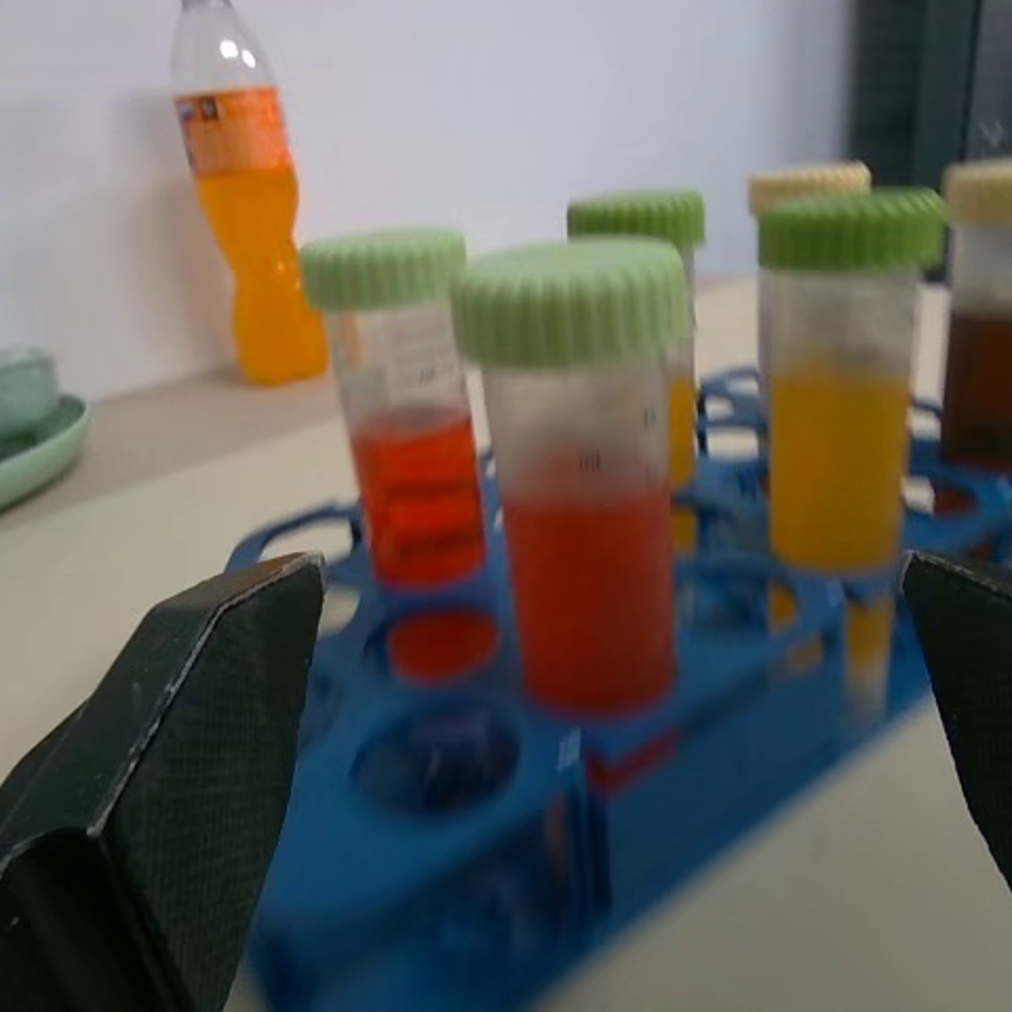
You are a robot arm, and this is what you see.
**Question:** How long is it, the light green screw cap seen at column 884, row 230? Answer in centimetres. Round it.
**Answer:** 3 cm.

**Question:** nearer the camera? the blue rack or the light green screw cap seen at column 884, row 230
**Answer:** The blue rack.

